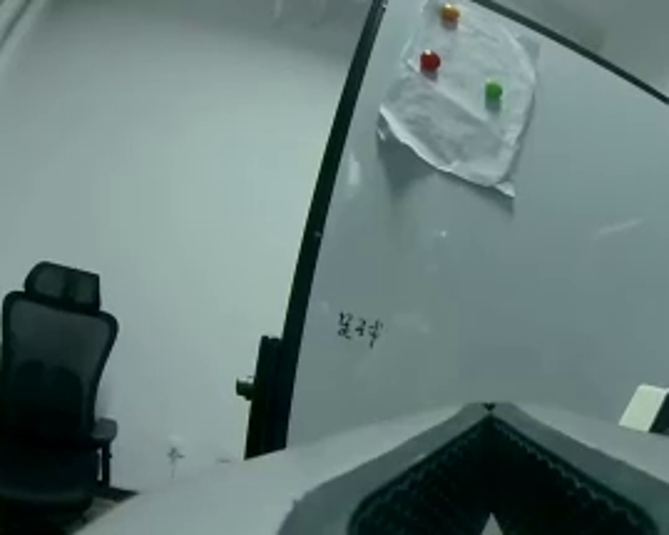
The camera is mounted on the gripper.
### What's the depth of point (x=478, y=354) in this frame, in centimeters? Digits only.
43

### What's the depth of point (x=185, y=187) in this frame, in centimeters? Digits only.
211

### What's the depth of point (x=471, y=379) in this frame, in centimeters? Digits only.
43

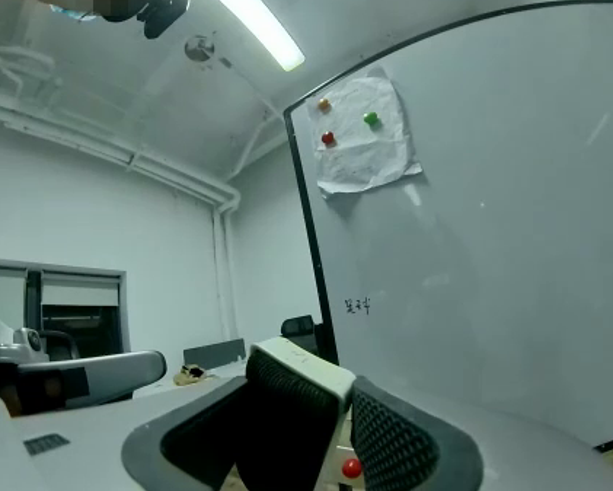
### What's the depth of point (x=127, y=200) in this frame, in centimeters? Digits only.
196

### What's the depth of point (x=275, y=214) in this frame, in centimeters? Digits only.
276

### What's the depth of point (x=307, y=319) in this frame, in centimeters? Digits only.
199

